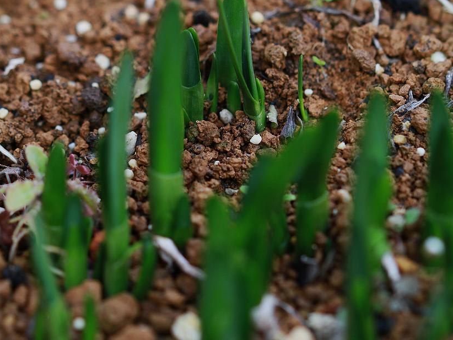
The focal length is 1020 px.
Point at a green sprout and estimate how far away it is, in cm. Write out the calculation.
Position in the image: (167, 129)
Opposite edges: (165, 236), (169, 1)
Size in the image = √((169 − 165)² + (236 − 1)²) = 235 px
True size ≈ 7.5 cm
Distance from the camera = focal length × true size ÷ size in the image = 1020 × 7.5 ÷ 235 = 32.6 cm
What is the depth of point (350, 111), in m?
0.427
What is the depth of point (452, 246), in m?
0.319
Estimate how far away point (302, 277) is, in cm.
34.3
